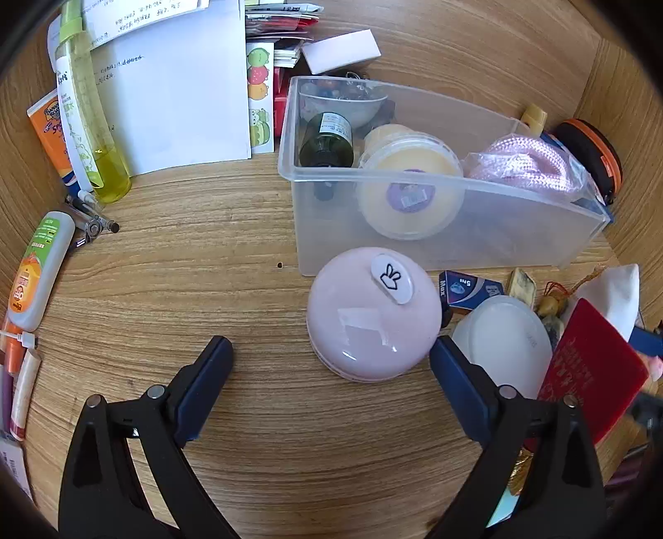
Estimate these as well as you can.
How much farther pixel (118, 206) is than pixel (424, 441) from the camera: 7 cm.
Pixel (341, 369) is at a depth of 10 cm.
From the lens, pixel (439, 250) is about 14 cm away.
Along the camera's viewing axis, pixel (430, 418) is 10 cm out.
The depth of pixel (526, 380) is 9 cm.
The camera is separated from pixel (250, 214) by 17 cm.
